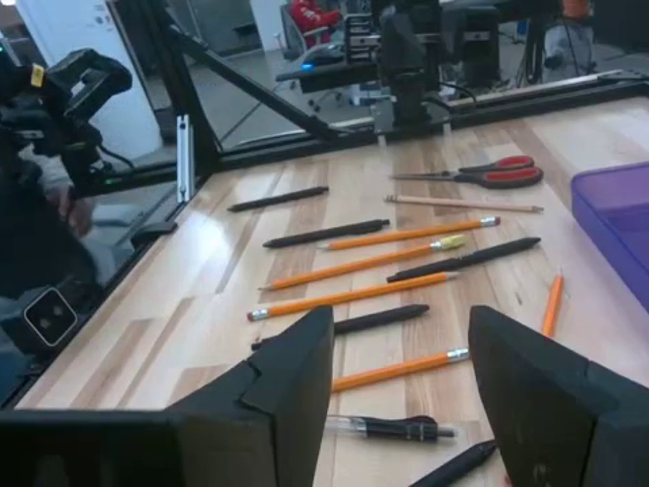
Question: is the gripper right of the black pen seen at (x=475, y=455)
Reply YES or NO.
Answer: NO.

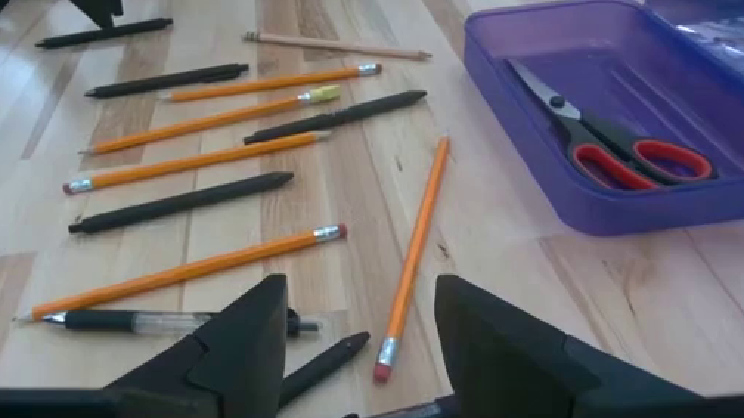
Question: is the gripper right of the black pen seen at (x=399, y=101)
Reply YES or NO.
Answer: NO.

